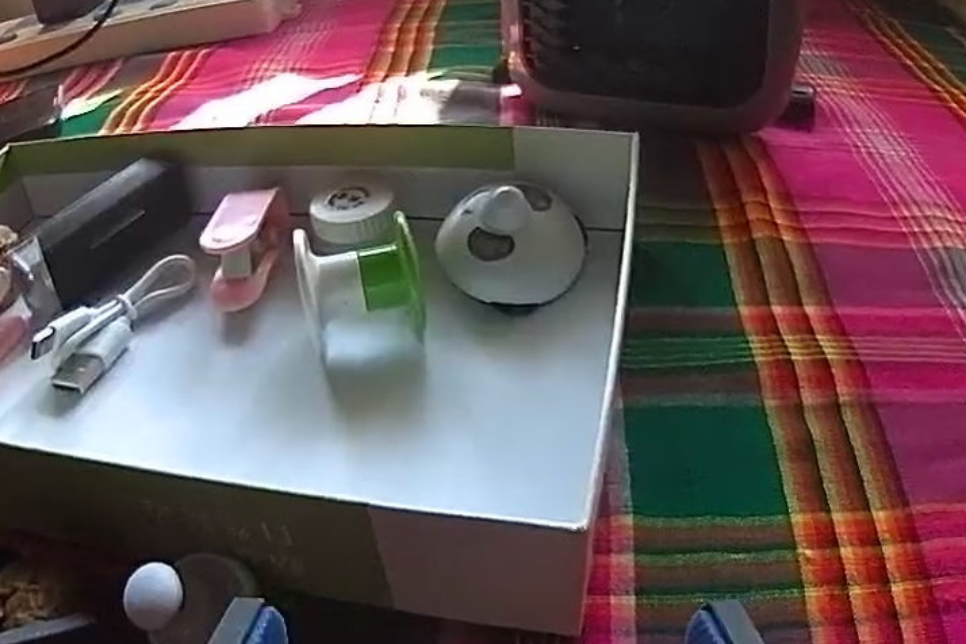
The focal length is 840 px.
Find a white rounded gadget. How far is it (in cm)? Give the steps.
Position in the image: (510, 245)
Opposite edges: (450, 214), (577, 277)
Size in the image = √((577 − 450)² + (277 − 214)²) = 142 px
Real size ≈ 3.9 cm
Depth = focal length × real size / size in the image = 840 × 3.9 / 142 = 23.1 cm
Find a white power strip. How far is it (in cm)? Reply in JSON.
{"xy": [248, 2], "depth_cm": 42.3}
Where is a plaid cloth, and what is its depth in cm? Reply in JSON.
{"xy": [939, 410], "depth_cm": 19.4}
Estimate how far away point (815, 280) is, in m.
0.235
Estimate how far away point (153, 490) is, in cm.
15.1
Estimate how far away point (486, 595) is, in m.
0.151
